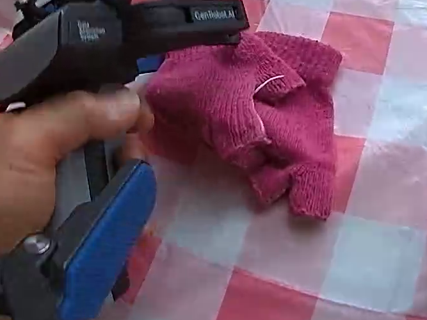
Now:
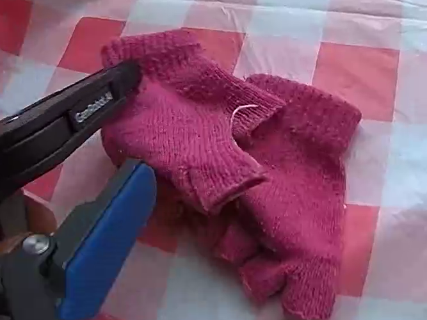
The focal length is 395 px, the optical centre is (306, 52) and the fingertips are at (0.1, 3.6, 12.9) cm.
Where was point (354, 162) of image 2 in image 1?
[350, 104]
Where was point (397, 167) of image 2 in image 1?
[384, 110]
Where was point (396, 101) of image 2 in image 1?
[387, 60]
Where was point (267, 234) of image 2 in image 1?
[274, 144]
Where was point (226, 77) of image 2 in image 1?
[253, 44]
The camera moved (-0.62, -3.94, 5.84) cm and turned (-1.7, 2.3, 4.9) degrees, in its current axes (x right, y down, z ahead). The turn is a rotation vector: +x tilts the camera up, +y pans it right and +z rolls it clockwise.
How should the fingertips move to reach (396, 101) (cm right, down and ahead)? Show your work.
Same point in image 1: (387, 60)
Lens distortion: small
Corrected for the turn = (387, 60) rotated by (1.7, -2.3, -4.9) degrees = (371, 42)
Disparity in y = 42 − 101 = -59 px
Pixels from centre = 42 − 52 = -10 px
Depth = (focal length × move down − pixels from centre × move ahead) ÷ disparity = (395 × (-3.94) − (-10) × 5.84) ÷ (-59) = (-1556.3 − (-58.4)) ÷ (-59) = -1497.9 ÷ (-59) = 25.4 cm
Right of the camera ≈ 5.9 cm
Down from the camera ≈ 3.3 cm
From the fingertips = (right, down, depth) − fingertips = (5.9, 3.3, 25.4) − (0.1, 3.6, 12.9) = (5.8, -0.3, 12.5) cm
Between the fingers? no
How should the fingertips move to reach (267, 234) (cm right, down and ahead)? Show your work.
Same point in image 1: (274, 144)
Lens distortion: too large to triangulate
Depth ≈ 18.4 cm
Right of the camera ≈ -2.0 cm
Down from the camera ≈ 9.2 cm
From the fingertips = (right, down, depth) − fingertips = (-2.0, 9.2, 18.4) − (0.1, 3.6, 12.9) = (-2.1, 5.6, 5.5) cm
Between the fingers? no
